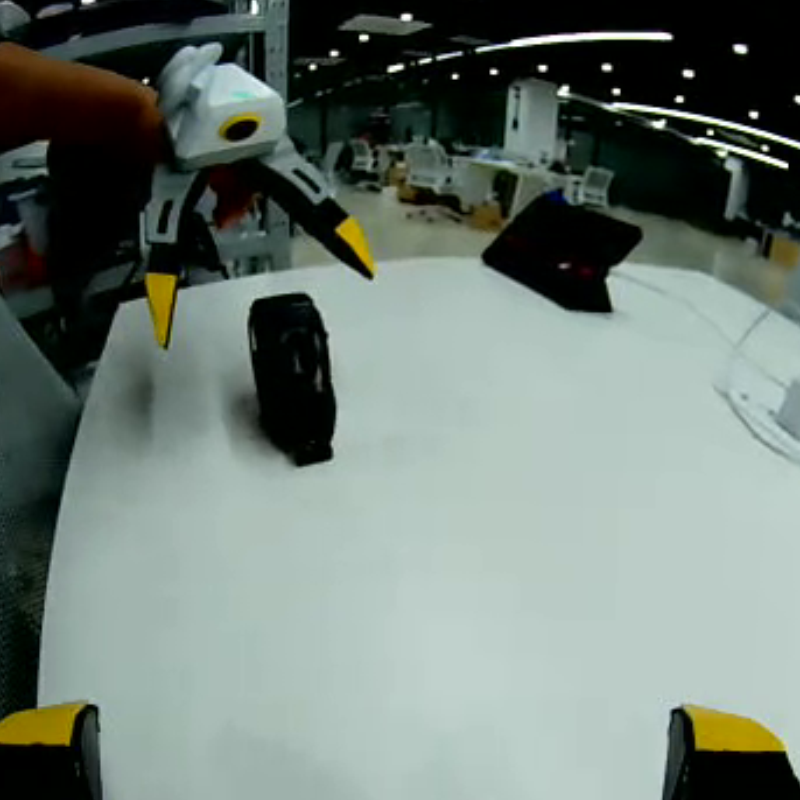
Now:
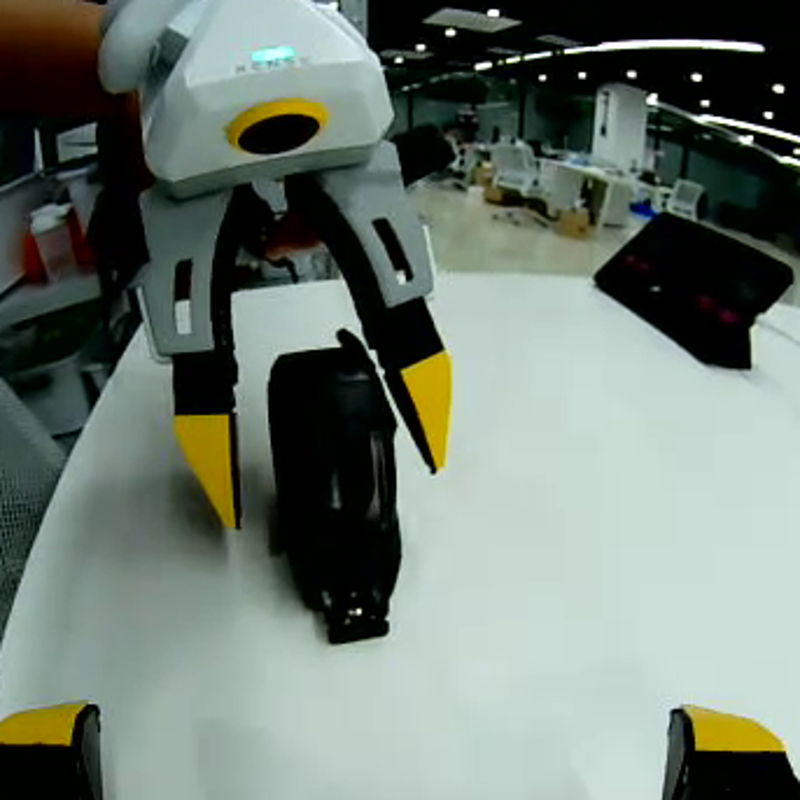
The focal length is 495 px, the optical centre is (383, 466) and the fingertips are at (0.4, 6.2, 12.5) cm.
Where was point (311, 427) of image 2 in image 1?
[278, 336]
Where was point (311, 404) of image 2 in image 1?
[277, 324]
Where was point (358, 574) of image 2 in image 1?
[306, 430]
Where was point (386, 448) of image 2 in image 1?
[323, 344]
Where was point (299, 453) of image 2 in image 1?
[270, 351]
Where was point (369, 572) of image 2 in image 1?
[314, 427]
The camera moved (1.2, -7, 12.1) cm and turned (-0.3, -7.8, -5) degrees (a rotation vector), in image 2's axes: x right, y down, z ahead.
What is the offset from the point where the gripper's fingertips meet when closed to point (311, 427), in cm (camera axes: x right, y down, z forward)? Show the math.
Same point in image 1: (278, 336)
Lens distortion: small
Corrected for the turn = (278, 336) rotated by (0.3, 7.8, 5) degrees = (358, 330)
Disparity in y = 330 - 427 = -97 px
Pixels from centre = 330 - 466 = -136 px
Depth = (focal length · move down - pixels from centre · move ahead) / disparity = (495 · (-7) - (-136) · 12.1) / (-97) = (-3465 - (-1645.6)) / (-97) = -1819.4 / (-97) = 18.8 cm
Right of the camera = (x - centre x) · depth / focal length = (311 - 383) · 18.8 / 495 = -2.7 cm
Down from the camera = (y - centre y) · depth / focal length = (427 - 466) · 18.8 / 495 = -1.5 cm
From the fingertips = (right, down, depth) - fingertips = (-2.7, -1.5, 18.8) - (0.4, 6.2, 12.5) = (-3.1, -7.7, 6.3) cm
Would the fingertips close on that exact spot? no
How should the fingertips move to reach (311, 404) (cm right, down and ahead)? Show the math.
Same point in image 1: (277, 324)
Lens distortion: too large to triangulate
Estimated depth ≈ 17.8 cm
Right of the camera = (x - centre x) · depth / focal length = (311 - 383) · 17.8 / 495 = -2.6 cm
Down from the camera = (y - centre y) · depth / focal length = (404 - 466) · 17.8 / 495 = -2.2 cm
From the fingertips = (right, down, depth) - fingertips = (-2.6, -2.2, 17.8) - (0.4, 6.2, 12.5) = (-3.0, -8.4, 5.3) cm
Would the fingertips close on that exact spot? no
